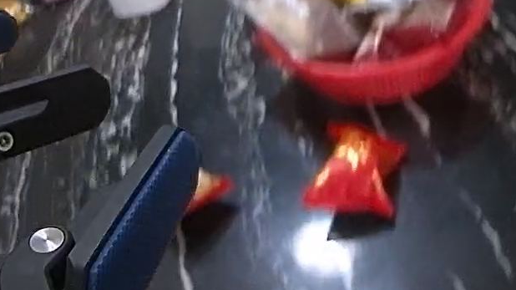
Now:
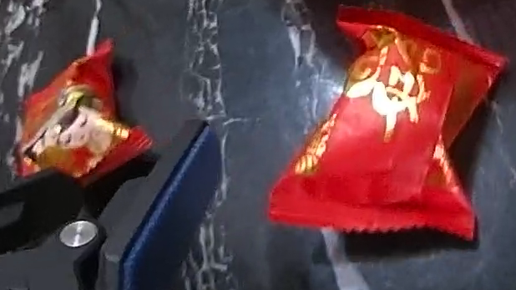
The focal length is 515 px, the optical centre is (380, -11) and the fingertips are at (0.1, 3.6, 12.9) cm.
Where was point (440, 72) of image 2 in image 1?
[373, 148]
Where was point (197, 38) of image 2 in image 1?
[246, 146]
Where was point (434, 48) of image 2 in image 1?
[371, 138]
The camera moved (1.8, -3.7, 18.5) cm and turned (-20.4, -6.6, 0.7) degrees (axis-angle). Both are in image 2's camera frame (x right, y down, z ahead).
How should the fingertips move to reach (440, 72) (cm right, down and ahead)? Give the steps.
Match in image 1: (373, 148)
Lens distortion: too large to triangulate
Depth by eye ≈ 13.0 cm
Right of the camera = (x - centre x) × depth / focal length = (440 - 380) × 13.0 / 515 = 1.5 cm
Down from the camera = (y - centre y) × depth / focal length = (72 - (-11)) × 13.0 / 515 = 2.1 cm
Offset = (right, down, depth) - fingertips = (1.5, 2.1, 13.0) - (0.1, 3.6, 12.9) = (1.4, -1.5, 0.1) cm
If I closed now, would that point be between the fingertips? maybe
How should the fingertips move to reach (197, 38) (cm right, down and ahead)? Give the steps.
Match in image 1: (246, 146)
Lens distortion: noticeable, but triangulation still works here
Corrected for the turn = (246, 146) rotated by (20.4, 6.6, -0.7) degrees = (313, -42)
Shift in x = 313 - 197 = 116 px
Pixels from centre = 313 - 380 = -67 px
Depth = (focal length × move right - pixels from centre × move ahead) / shift = (515 × 1.8 - (-67) × 18.5) / 116 = (927 - (-1239.5)) / 116 = 2166.5 / 116 = 18.7 cm
Right of the camera ≈ -7.0 cm
Down from the camera ≈ 1.9 cm
Offset = (right, down, depth) - fingertips = (-7.0, 1.9, 18.7) - (0.1, 3.6, 12.9) = (-7.1, -1.7, 5.8) cm
If I closed now, would that point be between the fingertips? no
